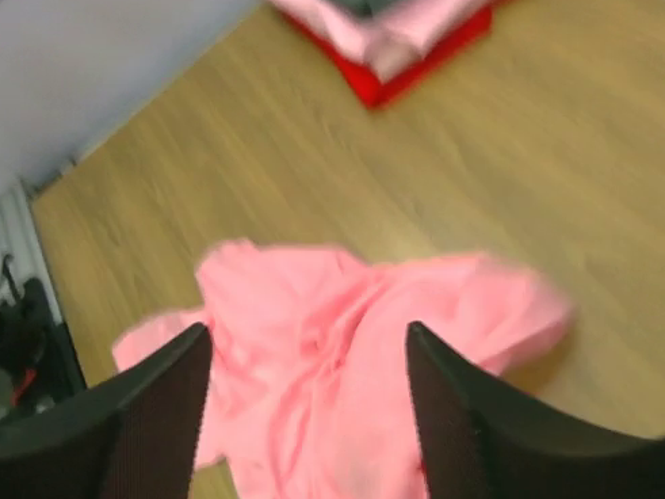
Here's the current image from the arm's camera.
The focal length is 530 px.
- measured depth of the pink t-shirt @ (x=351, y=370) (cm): 43.5
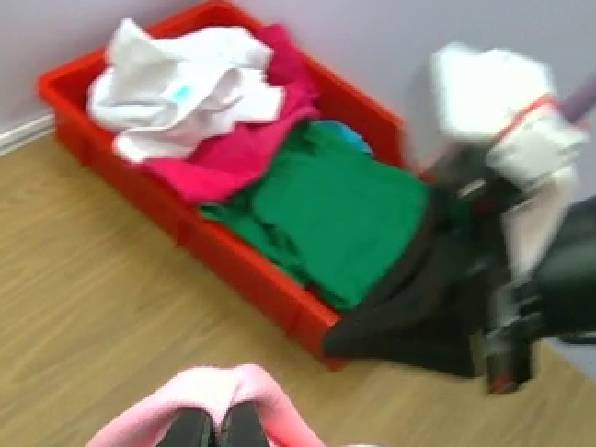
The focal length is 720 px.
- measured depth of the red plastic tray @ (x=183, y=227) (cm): 70.4
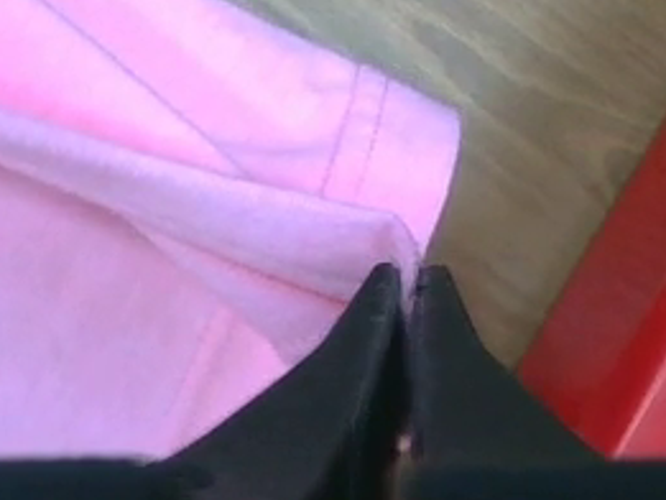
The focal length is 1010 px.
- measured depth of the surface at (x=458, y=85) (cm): 22.6
